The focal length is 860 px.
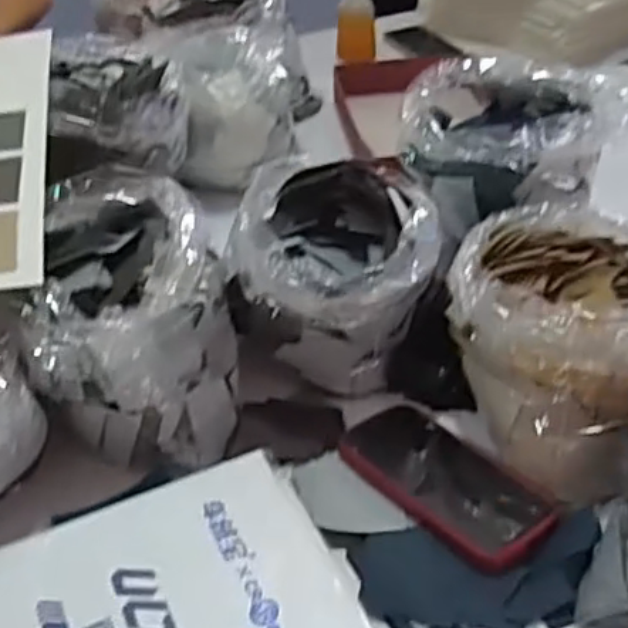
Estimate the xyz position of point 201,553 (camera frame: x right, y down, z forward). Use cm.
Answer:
(-7.5, 15.8, 57.9)

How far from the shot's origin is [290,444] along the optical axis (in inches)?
27.93

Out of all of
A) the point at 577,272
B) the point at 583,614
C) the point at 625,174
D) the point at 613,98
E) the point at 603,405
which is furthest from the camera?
the point at 625,174

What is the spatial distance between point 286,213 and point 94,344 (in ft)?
0.765

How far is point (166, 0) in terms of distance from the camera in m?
1.166

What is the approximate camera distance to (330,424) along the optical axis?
73.2 centimetres

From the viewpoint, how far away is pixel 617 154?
118.2 cm

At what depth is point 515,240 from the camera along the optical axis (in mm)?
707

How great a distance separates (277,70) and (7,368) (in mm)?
517

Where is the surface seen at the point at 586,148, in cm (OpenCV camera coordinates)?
(25.6, -15.6, 79.4)

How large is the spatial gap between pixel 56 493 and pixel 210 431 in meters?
0.127

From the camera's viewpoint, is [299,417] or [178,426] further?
[299,417]

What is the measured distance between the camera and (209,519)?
1.971 ft

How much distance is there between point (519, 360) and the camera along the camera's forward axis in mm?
651

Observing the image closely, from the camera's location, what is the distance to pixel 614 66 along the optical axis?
4.384 ft

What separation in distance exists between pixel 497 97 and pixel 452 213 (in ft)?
0.525

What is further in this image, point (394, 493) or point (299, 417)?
point (299, 417)

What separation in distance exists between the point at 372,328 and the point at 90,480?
25.5 cm

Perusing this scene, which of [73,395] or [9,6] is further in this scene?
[9,6]

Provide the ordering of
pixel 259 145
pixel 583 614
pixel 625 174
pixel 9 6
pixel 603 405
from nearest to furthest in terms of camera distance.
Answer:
pixel 583 614 < pixel 603 405 < pixel 259 145 < pixel 625 174 < pixel 9 6

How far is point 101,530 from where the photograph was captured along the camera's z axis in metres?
0.604

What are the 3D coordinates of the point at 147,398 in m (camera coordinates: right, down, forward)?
(-0.124, 0.062, 0.643)

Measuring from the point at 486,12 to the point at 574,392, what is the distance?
1076 mm
